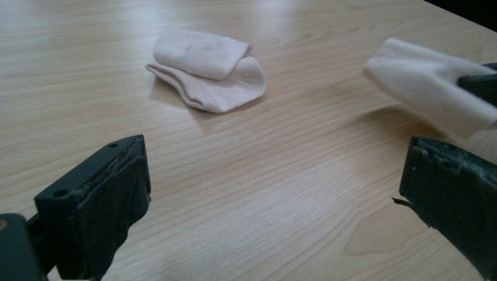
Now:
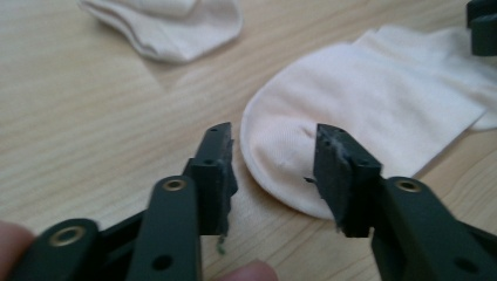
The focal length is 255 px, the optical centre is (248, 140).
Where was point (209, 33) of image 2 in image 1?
[240, 92]
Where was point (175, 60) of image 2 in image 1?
[215, 110]
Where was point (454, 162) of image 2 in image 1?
hidden
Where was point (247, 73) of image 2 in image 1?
[269, 123]
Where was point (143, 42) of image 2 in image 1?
[191, 96]
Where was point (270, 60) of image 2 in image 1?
[286, 115]
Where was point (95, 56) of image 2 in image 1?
[153, 104]
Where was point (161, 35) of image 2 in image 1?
[204, 92]
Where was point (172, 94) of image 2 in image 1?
[211, 135]
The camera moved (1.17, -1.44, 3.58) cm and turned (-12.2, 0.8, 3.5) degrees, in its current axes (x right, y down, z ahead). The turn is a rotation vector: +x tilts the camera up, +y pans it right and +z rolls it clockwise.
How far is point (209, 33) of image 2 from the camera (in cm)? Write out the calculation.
Match in image 1: (240, 92)
Lens distortion: small
Without the rotation = (240, 92) rotated by (12.2, -0.8, -3.5) degrees = (231, 33)
Disparity in x = 231 - 209 = 22 px
Pixels from centre = 231 - 248 = -17 px
Depth = (focal length · move right - pixels from centre · move ahead) / disparity = (255 · 1.17 - (-17) · 3.58) / 22 = (298.35 - (-60.86)) / 22 = 359.21 / 22 = 16.3 cm
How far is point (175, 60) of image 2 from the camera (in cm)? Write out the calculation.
Match in image 1: (215, 110)
Lens distortion: small
Without the rotation = (215, 110) rotated by (12.2, -0.8, -3.5) degrees = (206, 55)
Disparity in x = 206 - 175 = 31 px
Pixels from centre = 206 - 248 = -42 px
Depth = (focal length · move right - pixels from centre · move ahead) / disparity = (255 · 1.17 - (-42) · 3.58) / 31 = (298.35 - (-150.36)) / 31 = 448.71 / 31 = 14.5 cm
